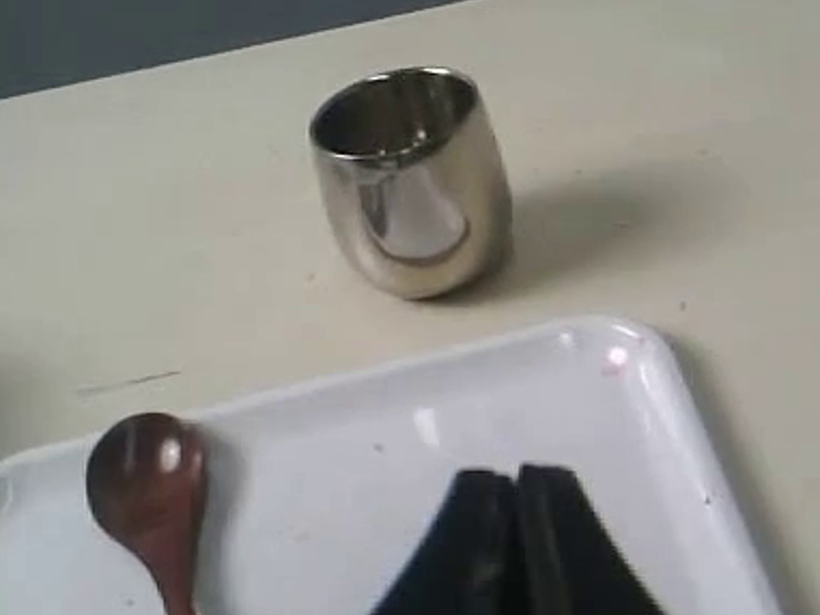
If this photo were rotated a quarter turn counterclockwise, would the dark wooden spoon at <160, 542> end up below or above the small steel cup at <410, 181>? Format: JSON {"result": "below"}
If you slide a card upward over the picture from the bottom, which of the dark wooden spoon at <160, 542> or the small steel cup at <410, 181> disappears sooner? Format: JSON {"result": "the dark wooden spoon"}
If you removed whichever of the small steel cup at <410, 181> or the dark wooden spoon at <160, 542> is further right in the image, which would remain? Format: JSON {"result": "the dark wooden spoon"}
